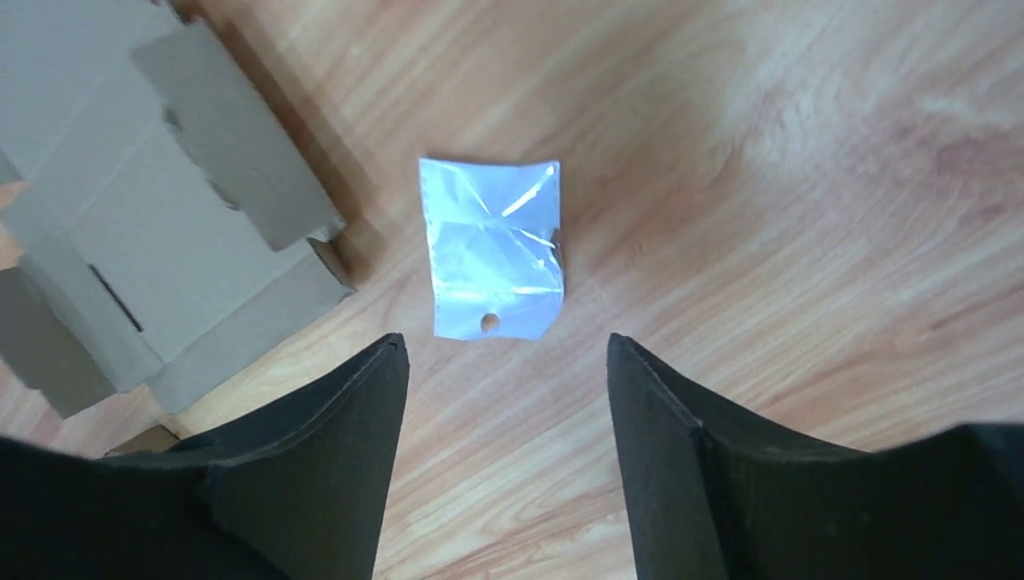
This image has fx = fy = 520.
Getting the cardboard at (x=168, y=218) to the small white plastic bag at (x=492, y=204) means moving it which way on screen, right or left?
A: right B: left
A
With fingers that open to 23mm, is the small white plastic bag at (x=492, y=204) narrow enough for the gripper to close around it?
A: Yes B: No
B
